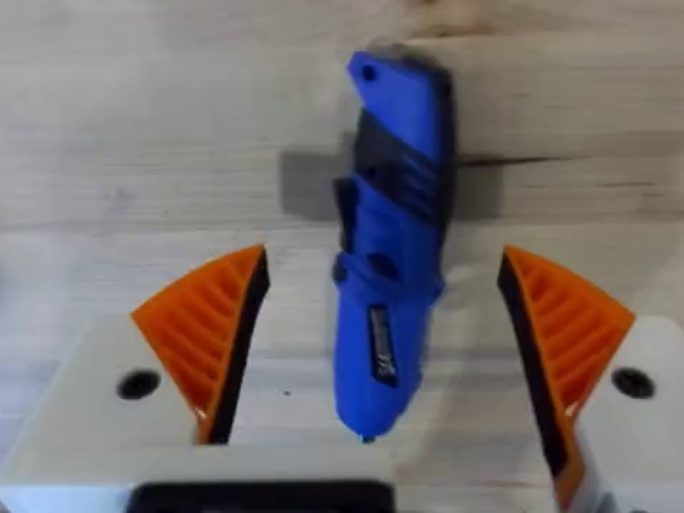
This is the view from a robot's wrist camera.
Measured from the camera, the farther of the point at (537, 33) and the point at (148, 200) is the point at (148, 200).
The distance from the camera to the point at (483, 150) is 9.6 inches.
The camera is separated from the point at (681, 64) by 8.5 inches.
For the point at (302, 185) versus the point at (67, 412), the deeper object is the point at (302, 185).
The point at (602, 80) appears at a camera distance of 8.8 inches.
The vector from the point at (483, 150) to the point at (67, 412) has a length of 7.7 inches.
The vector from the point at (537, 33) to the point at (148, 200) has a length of 8.2 inches.
